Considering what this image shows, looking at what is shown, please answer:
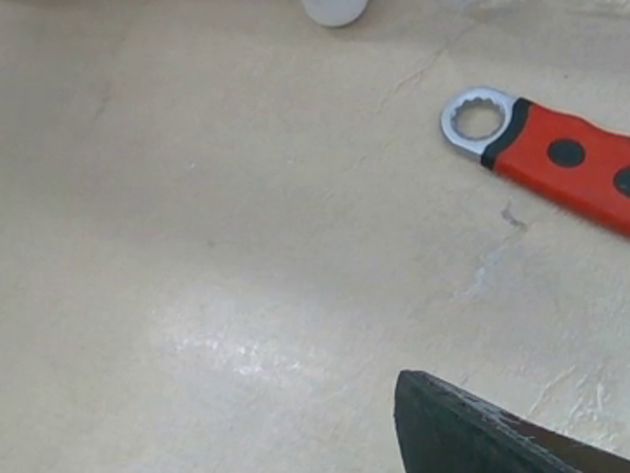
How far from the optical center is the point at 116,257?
376 millimetres

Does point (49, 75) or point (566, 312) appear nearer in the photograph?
point (566, 312)

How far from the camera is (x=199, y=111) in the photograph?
391mm

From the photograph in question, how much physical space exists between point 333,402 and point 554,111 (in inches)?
5.98

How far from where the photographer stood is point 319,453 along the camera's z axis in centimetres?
32.2

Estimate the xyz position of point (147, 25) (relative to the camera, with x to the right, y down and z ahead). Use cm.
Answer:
(-9.6, -12.2, 41.9)

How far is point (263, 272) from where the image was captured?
0.353 meters

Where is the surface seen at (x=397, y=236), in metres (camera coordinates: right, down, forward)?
(0.034, 0.000, 0.343)

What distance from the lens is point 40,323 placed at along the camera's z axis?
0.375 m

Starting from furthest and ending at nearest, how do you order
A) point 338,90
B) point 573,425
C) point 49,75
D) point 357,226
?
point 49,75 → point 338,90 → point 357,226 → point 573,425

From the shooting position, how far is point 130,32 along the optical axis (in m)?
0.422

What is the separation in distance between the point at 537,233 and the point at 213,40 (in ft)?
0.637

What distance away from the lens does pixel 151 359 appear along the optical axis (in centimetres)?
35.3

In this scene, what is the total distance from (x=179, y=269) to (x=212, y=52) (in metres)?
0.122

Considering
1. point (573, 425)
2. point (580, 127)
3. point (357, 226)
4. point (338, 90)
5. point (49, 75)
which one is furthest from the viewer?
point (49, 75)

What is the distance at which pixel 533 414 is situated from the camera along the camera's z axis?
307 millimetres

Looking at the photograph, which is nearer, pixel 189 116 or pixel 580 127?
pixel 580 127

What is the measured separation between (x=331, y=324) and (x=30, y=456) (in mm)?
160

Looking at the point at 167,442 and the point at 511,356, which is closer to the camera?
the point at 511,356

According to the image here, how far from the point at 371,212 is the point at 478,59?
0.087m

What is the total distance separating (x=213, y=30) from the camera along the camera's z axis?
40.6cm

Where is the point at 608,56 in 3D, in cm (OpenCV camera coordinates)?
(12.4, -7.8, 34.5)

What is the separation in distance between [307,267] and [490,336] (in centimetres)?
8.3
